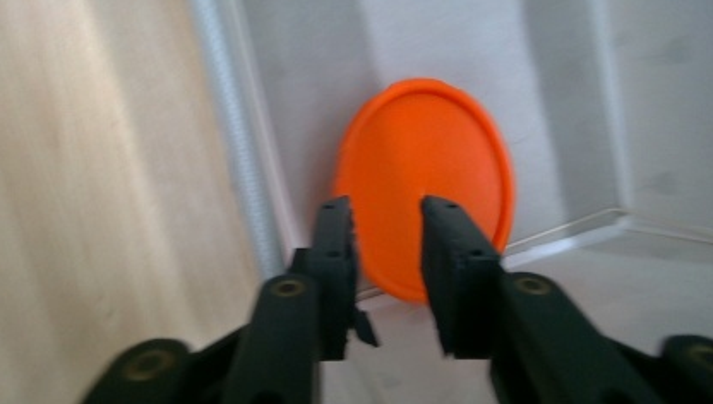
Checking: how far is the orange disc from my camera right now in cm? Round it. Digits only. 25
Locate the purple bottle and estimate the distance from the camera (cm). no purple bottle in view
